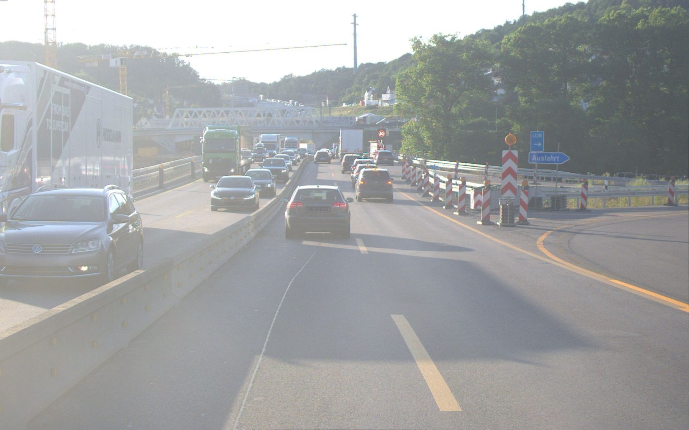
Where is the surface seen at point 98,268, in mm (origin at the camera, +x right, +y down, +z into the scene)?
(-3595, 845, 18115)

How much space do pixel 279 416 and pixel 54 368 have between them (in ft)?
5.24

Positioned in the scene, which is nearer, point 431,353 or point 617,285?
point 431,353

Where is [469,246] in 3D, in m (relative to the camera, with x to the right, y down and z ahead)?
(3.13, 0.88, 30.29)

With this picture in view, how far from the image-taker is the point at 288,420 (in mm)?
8236

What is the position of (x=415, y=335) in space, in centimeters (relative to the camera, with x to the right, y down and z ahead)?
(76, 130, 1286)

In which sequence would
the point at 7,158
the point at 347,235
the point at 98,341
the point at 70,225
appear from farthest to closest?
the point at 347,235 → the point at 7,158 → the point at 70,225 → the point at 98,341

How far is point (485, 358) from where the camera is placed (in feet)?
36.7

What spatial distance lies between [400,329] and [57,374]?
5.57m

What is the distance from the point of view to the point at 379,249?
93.5 feet

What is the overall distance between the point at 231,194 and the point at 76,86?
2251 cm

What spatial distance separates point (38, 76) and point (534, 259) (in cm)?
1115

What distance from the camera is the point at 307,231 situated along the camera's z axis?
103 ft

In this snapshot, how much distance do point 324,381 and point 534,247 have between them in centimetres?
2083

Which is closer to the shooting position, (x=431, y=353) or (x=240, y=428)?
(x=240, y=428)

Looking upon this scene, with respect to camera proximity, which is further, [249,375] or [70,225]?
[70,225]

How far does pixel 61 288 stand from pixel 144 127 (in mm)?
21356

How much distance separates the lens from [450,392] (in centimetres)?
934

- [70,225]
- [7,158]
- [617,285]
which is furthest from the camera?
[7,158]

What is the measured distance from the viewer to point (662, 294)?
17930mm

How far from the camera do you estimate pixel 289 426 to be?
26.1 feet

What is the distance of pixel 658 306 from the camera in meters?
16.3

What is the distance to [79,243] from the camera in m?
18.0
